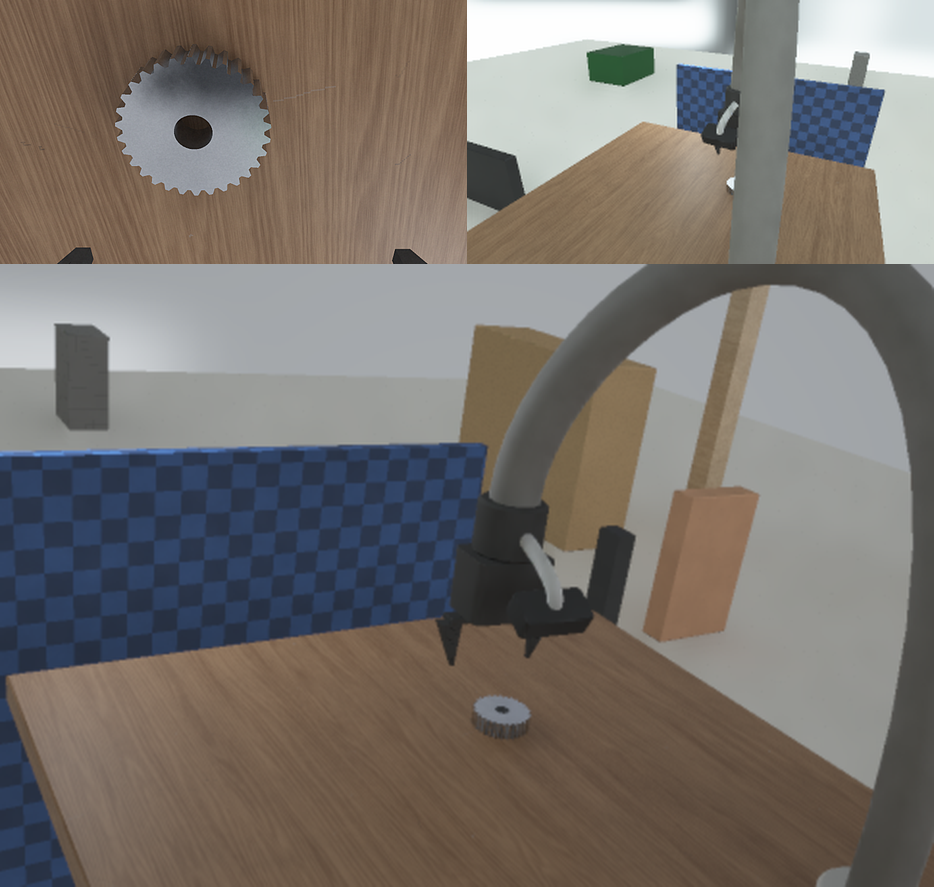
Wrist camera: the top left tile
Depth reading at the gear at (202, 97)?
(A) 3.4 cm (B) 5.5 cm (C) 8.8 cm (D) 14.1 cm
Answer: (D)
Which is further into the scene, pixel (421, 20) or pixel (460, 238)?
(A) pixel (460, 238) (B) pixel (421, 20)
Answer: (A)
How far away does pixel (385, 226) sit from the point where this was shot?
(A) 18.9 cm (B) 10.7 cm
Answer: (A)
